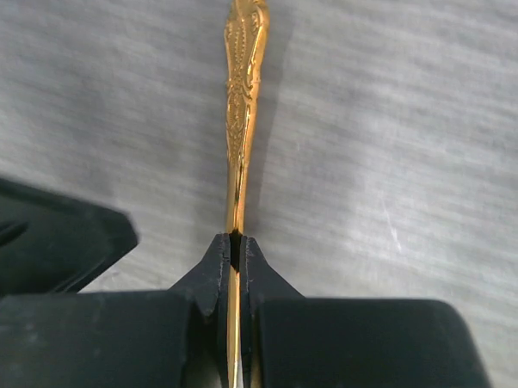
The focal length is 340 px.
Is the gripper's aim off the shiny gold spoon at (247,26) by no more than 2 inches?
no

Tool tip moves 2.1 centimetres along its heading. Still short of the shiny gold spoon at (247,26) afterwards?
yes

